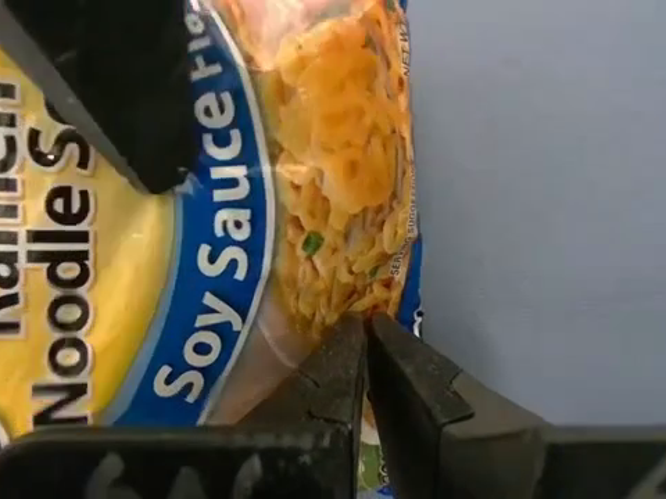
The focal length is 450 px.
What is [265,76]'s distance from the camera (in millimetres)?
82

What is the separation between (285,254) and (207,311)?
1.8cm

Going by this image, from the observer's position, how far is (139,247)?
0.075 meters

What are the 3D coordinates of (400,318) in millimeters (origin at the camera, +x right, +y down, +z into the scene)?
(16, 16, 107)

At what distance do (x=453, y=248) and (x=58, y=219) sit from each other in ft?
0.310

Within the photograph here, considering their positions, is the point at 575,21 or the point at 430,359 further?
the point at 575,21

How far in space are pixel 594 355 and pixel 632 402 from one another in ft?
0.045

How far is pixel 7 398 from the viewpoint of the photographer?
2.68 inches

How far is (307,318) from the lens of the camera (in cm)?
9.2

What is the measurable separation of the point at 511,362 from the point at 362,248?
55 millimetres

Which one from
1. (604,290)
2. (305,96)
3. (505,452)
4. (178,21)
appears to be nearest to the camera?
(505,452)

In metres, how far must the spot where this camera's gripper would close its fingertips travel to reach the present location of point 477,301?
0.034

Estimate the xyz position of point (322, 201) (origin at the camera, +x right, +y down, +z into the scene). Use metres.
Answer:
(-0.002, -0.009, 0.088)

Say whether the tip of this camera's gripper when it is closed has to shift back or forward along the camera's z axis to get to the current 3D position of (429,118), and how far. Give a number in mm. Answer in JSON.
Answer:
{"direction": "forward", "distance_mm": 23}

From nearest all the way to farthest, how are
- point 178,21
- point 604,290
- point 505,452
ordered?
point 505,452, point 178,21, point 604,290

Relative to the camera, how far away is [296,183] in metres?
0.085

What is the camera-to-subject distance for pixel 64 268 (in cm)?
7.0

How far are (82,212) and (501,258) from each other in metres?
0.101

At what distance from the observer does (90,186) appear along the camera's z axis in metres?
0.071

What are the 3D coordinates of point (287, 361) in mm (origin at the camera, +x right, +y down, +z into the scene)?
(-9, 23, 91)

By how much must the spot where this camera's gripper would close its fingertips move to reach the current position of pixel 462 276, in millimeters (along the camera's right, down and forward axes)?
(27, -13, 14)

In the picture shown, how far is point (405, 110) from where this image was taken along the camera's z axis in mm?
101

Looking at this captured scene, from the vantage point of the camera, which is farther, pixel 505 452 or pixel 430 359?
pixel 430 359

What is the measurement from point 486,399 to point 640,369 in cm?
7.3

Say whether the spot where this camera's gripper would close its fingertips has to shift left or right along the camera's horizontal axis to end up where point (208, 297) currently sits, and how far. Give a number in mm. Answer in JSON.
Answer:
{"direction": "left", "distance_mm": 30}

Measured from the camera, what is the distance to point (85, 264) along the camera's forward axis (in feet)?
0.236
